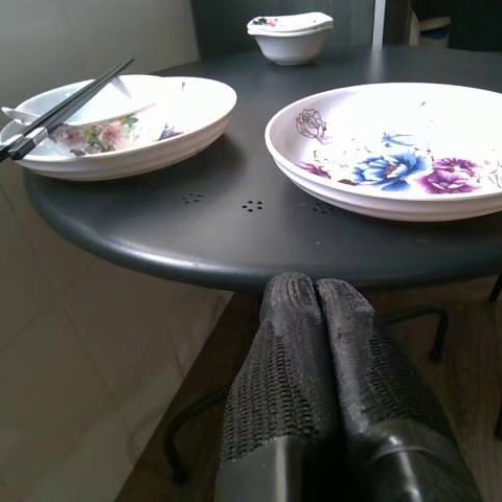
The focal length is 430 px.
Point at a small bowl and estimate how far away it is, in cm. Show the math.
Location: (290, 41)
Opposite edges: (257, 42), (326, 37)
Size in the image = √((326 − 257)² + (42 − 37)²) = 69 px
Physical size ≈ 11.2 cm
Depth = focal length × physical size ÷ size in the image = 430 × 11.2 ÷ 69 = 69.8 cm
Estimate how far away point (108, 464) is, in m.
0.783
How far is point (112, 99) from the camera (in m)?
0.420
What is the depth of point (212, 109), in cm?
41.6
